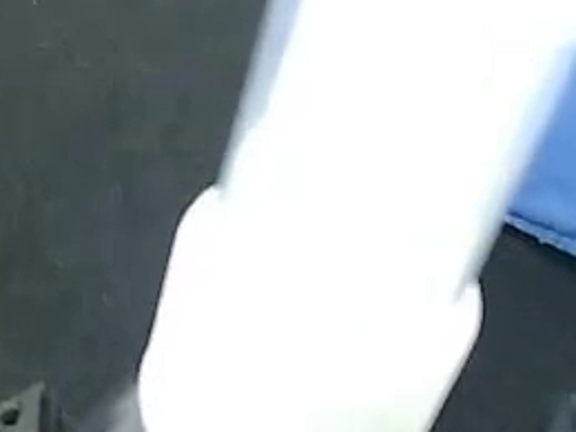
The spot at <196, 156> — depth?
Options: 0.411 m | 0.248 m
0.248 m
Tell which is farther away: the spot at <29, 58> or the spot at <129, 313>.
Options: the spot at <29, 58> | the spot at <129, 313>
the spot at <29, 58>
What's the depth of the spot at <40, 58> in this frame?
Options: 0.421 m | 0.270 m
0.270 m
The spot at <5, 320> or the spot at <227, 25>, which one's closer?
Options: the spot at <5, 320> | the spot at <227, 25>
the spot at <5, 320>
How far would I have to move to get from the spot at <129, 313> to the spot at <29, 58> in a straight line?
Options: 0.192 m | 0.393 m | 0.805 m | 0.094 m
0.094 m
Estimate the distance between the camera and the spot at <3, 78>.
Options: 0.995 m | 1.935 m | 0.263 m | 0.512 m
0.263 m
